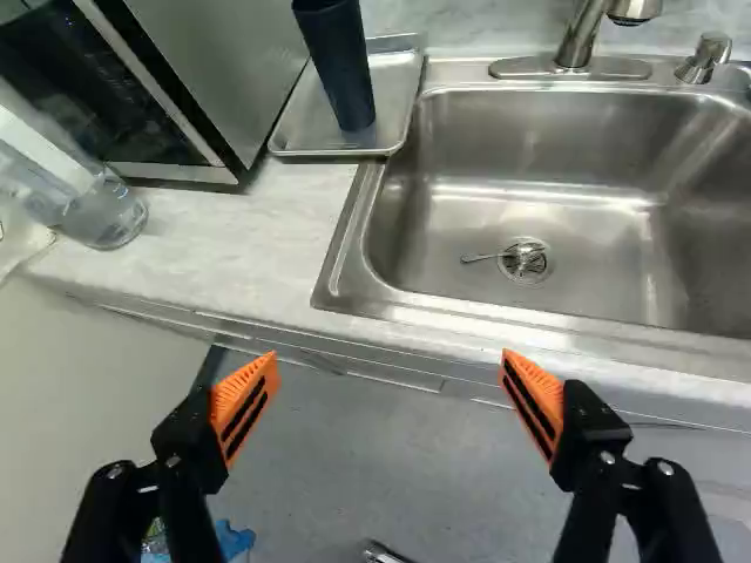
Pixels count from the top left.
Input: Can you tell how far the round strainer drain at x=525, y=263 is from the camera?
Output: 58.2 cm
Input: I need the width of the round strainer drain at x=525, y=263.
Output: 9.6 cm
